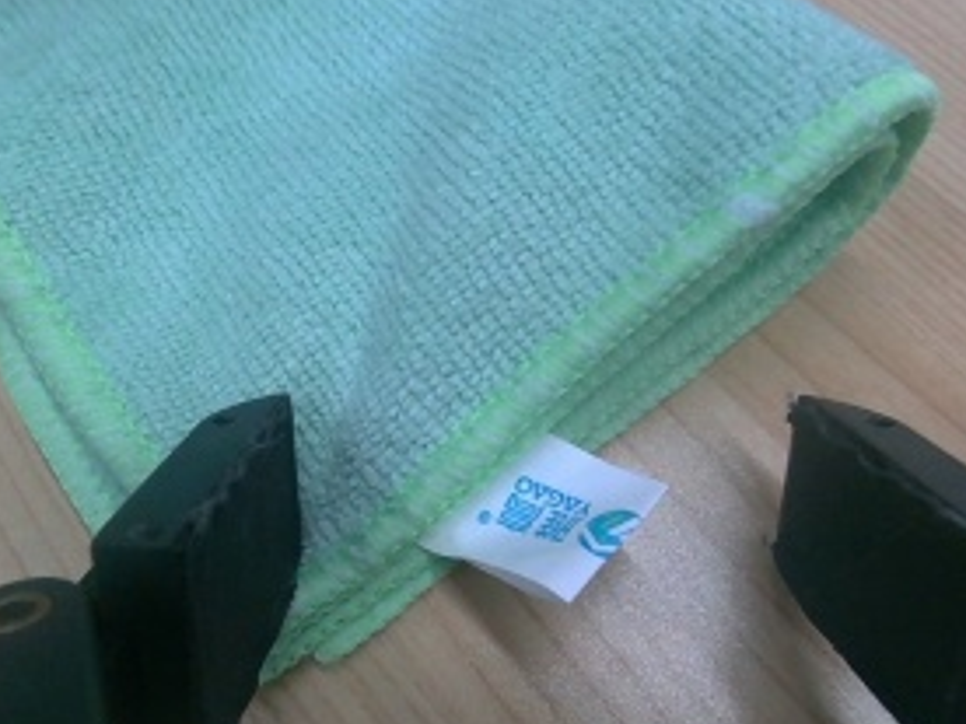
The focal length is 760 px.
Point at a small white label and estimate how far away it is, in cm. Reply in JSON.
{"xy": [540, 529], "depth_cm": 9.0}
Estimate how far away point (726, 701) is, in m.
0.099
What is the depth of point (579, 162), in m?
0.097
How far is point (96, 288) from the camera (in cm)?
10.8
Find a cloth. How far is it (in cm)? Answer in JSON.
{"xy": [432, 204], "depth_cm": 10.1}
